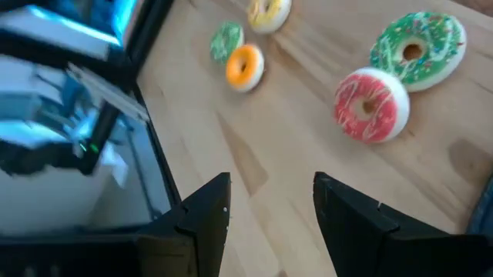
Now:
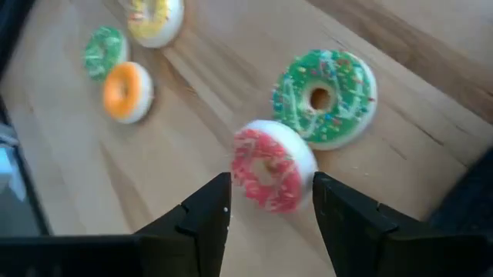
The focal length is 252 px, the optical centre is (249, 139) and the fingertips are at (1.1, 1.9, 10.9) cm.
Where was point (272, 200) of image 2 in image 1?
[369, 128]
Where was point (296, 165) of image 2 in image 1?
[392, 95]
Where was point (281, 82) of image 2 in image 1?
[378, 42]
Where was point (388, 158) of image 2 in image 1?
[475, 93]
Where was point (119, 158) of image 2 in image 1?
[233, 121]
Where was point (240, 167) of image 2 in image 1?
[342, 107]
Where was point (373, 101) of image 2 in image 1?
[463, 45]
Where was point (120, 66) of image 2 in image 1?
[240, 48]
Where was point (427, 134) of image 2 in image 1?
out of view
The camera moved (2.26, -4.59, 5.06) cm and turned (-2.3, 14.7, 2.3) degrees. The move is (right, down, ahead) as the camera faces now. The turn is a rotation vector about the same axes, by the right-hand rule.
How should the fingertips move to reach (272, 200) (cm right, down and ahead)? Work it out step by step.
Same point in image 1: (369, 128)
Lens distortion: small
Without the rotation = (369, 128) rotated by (2.3, -14.7, -2.3) degrees = (296, 116)
Disparity in y = 116 - 200 = -84 px
Pixels from centre = 116 - 139 = -23 px
Depth = (focal length * move down - pixels from centre * move ahead) / disparity = (252 * (-4.59) - (-23) * 5.06) / (-84) = (-1156.68 - (-116.38)) / (-84) = -1040.3 / (-84) = 12.4 cm
Right of the camera = (x - centre x) * depth / focal length = (272 - 249) * 12.4 / 252 = 1.1 cm
Down from the camera = (y - centre y) * depth / focal length = (200 - 139) * 12.4 / 252 = 3.0 cm
From the fingertips = (right, down, depth) - fingertips = (1.1, 3.0, 12.4) - (1.1, 1.9, 10.9) = (0.0, 1.1, 1.5) cm
Is that point where the fingertips would close? maybe
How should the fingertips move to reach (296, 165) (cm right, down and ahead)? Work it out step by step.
Same point in image 1: (392, 95)
Lens distortion: small
Without the rotation = (392, 95) rotated by (2.3, -14.7, -2.3) degrees = (315, 85)
Disparity in y = 85 - 165 = -80 px
Pixels from centre = 85 - 139 = -54 px
Depth = (focal length * move down - pixels from centre * move ahead) / disparity = (252 * (-4.59) - (-54) * 5.06) / (-80) = (-1156.68 - (-273.24)) / (-80) = -883.44 / (-80) = 11.0 cm
Right of the camera = (x - centre x) * depth / focal length = (296 - 249) * 11.0 / 252 = 2.1 cm
Down from the camera = (y - centre y) * depth / focal length = (165 - 139) * 11.0 / 252 = 1.1 cm
From the fingertips = (right, down, depth) - fingertips = (2.1, 1.1, 11.0) - (1.1, 1.9, 10.9) = (1.0, -0.8, 0.1) cm
Is that point where the fingertips would close? yes
